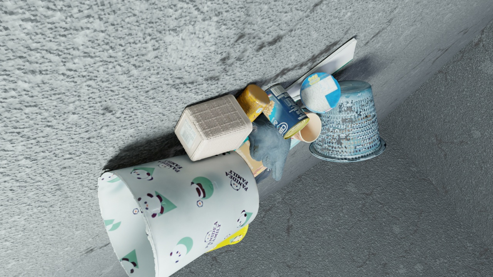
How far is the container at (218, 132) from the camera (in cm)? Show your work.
Edges: (177, 138), (247, 116)
Real span: about 14.1 cm
Span in the image = sqrt((247 - 177)^2 + (138 - 116)^2) = 73 px
Focal length: about 350 px
Depth = focal length * real span / span in the image = 350 * 14.1 / 73 = 67.6 cm
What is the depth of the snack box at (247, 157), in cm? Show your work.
Edges: (242, 145), (261, 172)
Real span: about 10.4 cm
Span in the image = sqrt((261 - 242)^2 + (172 - 145)^2) = 33 px
Depth = focal length * real span / span in the image = 350 * 10.4 / 33 = 110.3 cm
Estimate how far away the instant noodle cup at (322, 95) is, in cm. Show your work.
Edges: (320, 72), (320, 113)
Real span: about 10.5 cm
Span in the image = 113 - 72 = 41 px
Depth = focal length * real span / span in the image = 350 * 10.5 / 41 = 89.6 cm
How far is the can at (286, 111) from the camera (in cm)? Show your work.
Edges: (266, 90), (299, 130)
Real span: about 12.3 cm
Span in the image = sqrt((299 - 266)^2 + (130 - 90)^2) = 52 px
Depth = focal length * real span / span in the image = 350 * 12.3 / 52 = 82.8 cm
